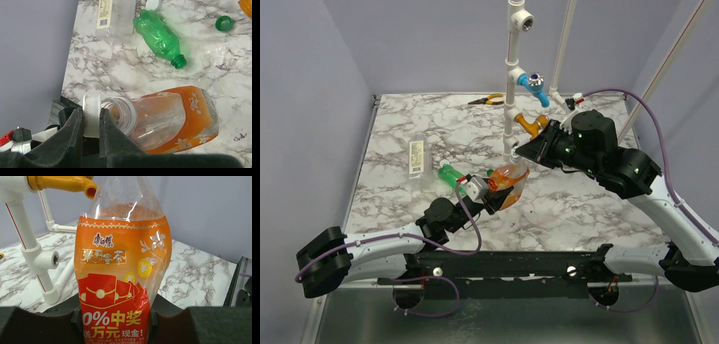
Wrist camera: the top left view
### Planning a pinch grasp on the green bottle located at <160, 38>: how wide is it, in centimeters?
5.9 centimeters

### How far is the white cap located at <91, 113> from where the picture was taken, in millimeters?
147 millimeters

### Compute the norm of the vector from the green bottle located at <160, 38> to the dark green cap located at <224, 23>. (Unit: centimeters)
12.4 centimeters

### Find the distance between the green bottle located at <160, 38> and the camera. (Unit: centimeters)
47.8 centimeters

